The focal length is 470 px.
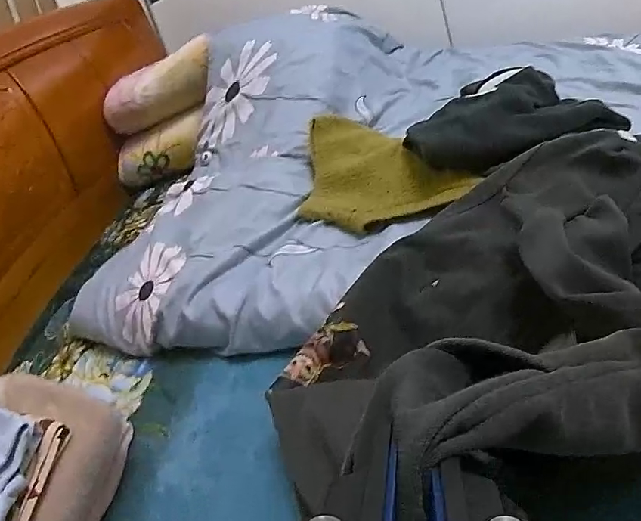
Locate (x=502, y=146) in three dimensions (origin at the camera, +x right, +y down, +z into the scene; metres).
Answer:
(0.209, -0.139, 0.506)

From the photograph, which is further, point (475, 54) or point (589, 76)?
point (475, 54)

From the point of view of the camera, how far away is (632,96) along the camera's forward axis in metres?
0.724

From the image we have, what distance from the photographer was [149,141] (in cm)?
117.3

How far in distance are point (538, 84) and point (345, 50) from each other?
53.4 centimetres

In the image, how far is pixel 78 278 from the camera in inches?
36.90

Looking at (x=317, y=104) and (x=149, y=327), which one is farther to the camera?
(x=317, y=104)

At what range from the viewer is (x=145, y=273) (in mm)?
641

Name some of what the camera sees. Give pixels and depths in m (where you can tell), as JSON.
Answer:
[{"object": "pale blue daisy-print quilt", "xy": [258, 235], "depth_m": 0.619}, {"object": "olive-green knitted cloth", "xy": [372, 175], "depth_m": 0.643}, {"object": "dark grey fleece garment", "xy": [546, 265]}, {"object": "teal flowered bedsheet", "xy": [213, 485], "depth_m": 0.405}, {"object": "black folded garment", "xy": [493, 114], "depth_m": 0.530}]

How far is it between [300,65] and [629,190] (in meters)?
0.727

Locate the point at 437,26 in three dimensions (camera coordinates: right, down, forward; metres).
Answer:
(0.390, -0.873, 1.511)

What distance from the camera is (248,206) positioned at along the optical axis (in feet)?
2.236

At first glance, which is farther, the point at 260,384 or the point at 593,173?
the point at 260,384

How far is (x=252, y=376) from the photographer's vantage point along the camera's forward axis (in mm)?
511

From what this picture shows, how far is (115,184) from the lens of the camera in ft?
3.934

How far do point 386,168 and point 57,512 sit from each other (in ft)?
1.896

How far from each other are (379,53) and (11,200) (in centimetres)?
96.4

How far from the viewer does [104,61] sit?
1198 mm
